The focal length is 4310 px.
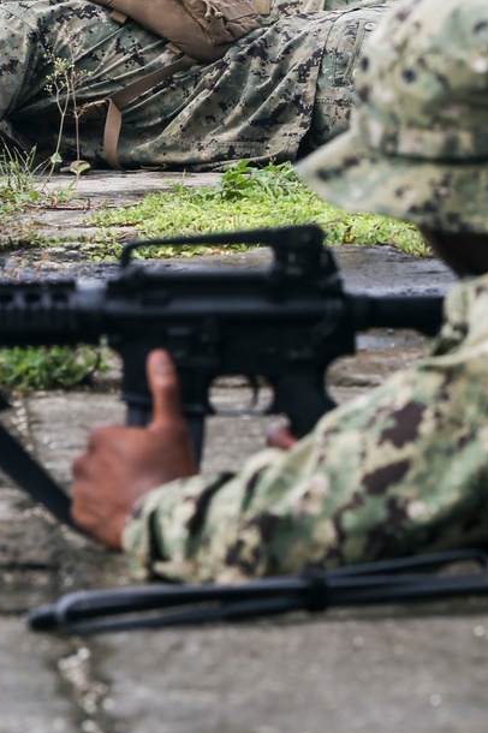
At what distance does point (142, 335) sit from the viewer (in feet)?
25.1

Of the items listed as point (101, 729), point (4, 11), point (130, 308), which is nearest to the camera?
point (101, 729)

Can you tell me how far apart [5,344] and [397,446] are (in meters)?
1.13

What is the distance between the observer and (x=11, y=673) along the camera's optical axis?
6.80 m

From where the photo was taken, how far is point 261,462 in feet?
23.4

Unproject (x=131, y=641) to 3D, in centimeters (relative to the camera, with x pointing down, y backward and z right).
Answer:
(45, -709, -19)

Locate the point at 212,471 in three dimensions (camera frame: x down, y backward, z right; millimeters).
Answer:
(218, -8945, -66)

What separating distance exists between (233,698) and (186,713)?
0.43 ft

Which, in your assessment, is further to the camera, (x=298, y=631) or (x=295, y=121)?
(x=295, y=121)

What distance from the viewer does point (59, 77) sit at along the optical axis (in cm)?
1538

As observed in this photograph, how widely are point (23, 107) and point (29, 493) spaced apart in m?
7.83

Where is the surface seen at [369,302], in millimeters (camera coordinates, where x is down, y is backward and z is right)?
(-114, -7648, 223)

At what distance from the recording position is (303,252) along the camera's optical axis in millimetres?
7587

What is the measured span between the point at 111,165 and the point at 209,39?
89 cm

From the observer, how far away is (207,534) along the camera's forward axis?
23.5 feet

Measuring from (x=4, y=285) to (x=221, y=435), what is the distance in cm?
193

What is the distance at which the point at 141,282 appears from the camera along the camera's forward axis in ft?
24.9

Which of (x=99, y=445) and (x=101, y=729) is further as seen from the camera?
(x=99, y=445)

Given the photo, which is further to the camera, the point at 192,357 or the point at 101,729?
the point at 192,357

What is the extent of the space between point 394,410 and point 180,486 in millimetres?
687

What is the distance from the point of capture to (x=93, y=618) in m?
7.12

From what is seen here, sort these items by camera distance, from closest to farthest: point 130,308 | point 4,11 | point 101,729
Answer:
point 101,729
point 130,308
point 4,11

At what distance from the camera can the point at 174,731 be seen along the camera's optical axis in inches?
249
